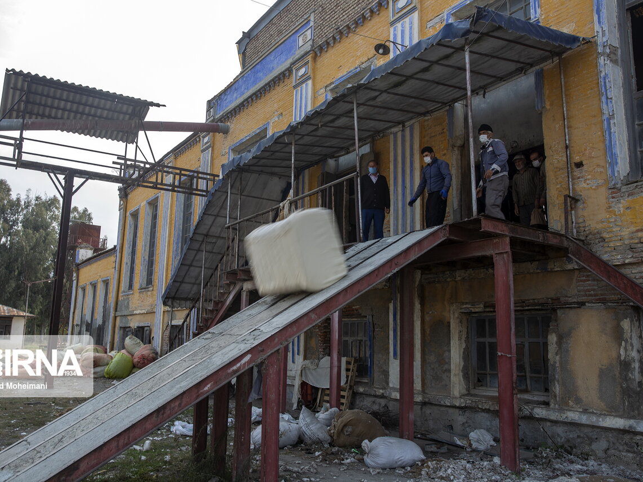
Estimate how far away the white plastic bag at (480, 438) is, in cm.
660.5
